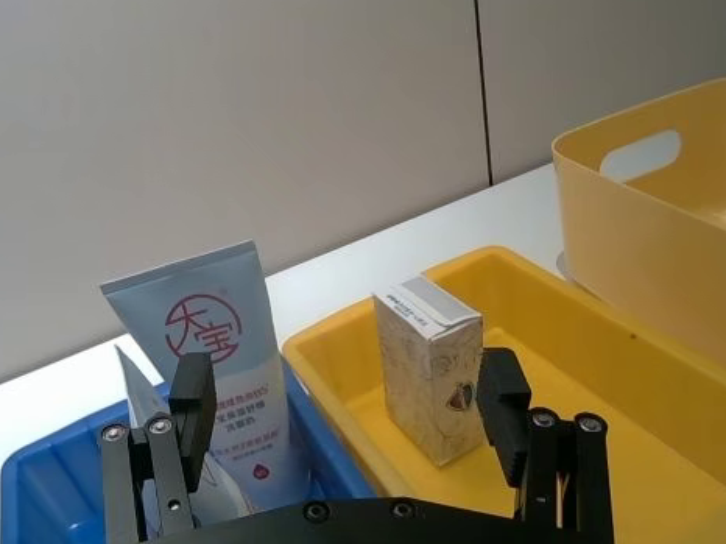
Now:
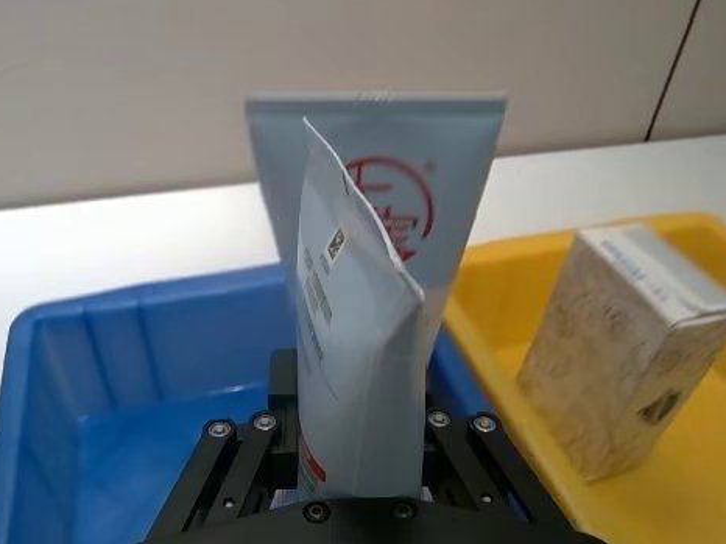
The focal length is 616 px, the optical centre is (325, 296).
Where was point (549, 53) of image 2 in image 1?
[380, 146]
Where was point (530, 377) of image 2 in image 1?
[391, 402]
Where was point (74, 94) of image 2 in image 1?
[20, 285]
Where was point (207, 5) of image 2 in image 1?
[103, 193]
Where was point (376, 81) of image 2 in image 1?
[251, 207]
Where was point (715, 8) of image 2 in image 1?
[499, 75]
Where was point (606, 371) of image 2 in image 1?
[417, 383]
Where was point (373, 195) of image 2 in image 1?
[198, 317]
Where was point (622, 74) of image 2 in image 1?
[447, 141]
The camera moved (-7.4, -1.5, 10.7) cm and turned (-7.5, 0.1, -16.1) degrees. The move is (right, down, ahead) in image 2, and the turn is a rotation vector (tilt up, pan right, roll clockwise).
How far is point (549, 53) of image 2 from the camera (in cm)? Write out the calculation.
Match in image 1: (380, 146)
Lens distortion: small
Corrected for the turn = (380, 146) rotated by (7.5, -0.1, 16.1) degrees = (434, 81)
Disparity in x = 434 - 549 = -115 px
Pixels from centre = 434 - 325 = 109 px
Depth = (focal length × move right - pixels from centre × move ahead) / disparity = (616 × (-7.4) - 109 × 10.7) / (-115) = (-4558.4 - 1166.3) / (-115) = -5724.7 / (-115) = 49.8 cm
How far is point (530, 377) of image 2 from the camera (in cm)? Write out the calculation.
Match in image 1: (391, 402)
Lens distortion: small
Corrected for the turn = (391, 402) rotated by (7.5, -0.1, 16.1) degrees = (369, 335)
Disparity in x = 369 - 530 = -161 px
Pixels from centre = 369 - 325 = 44 px
Depth = (focal length × move right - pixels from centre × move ahead) / disparity = (616 × (-7.4) - 44 × 10.7) / (-161) = (-4558.4 - 470.8) / (-161) = -5029.2 / (-161) = 31.2 cm
